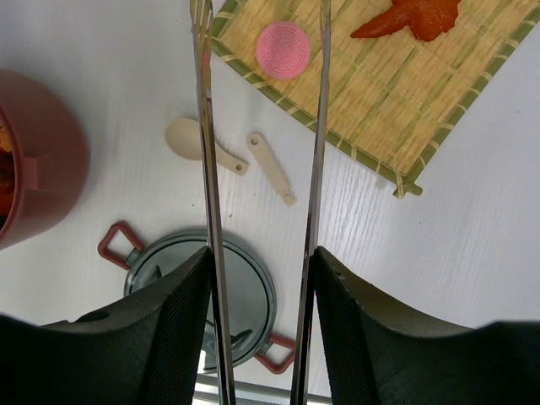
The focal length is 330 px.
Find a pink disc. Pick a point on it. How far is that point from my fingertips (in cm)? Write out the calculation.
Where the fingertips would meet: pixel (261, 250), depth ≈ 14.9 cm
Pink disc: pixel (283, 48), depth ≈ 26.4 cm
Forward = object depth − fingertip depth = 26.4 − 14.9 = 11.5 cm
Right of the fingertips ≈ 1.5 cm
Down from the fingertips ≈ -14.6 cm
Total distance = √(forward² + right² + down²) = √(11.5² + 1.5² + (-14.6)²) = 18.6 cm
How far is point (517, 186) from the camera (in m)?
0.296
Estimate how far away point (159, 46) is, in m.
0.279
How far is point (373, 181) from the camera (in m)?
0.298
